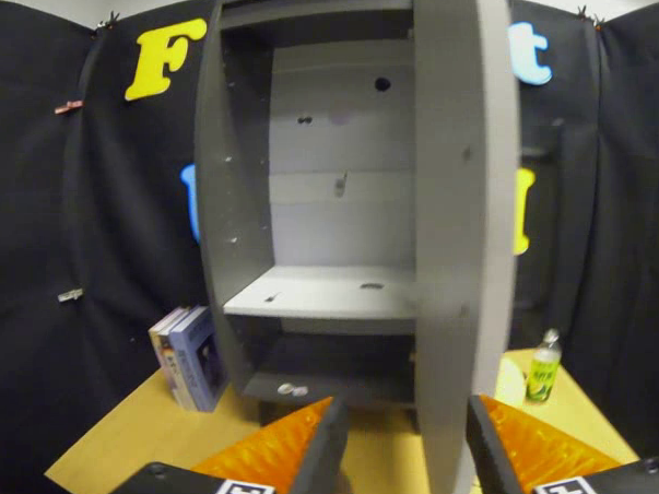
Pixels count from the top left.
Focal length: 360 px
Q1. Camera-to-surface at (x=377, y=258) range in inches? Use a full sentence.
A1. The surface at (x=377, y=258) has a depth from the camera of 32.0 inches.

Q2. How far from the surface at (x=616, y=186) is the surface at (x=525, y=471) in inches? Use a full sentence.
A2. The surface at (x=525, y=471) and the surface at (x=616, y=186) are 42.2 inches apart.

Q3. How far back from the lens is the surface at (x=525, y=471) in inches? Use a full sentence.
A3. From the viewpoint of this photo, the surface at (x=525, y=471) is 2.8 inches away.

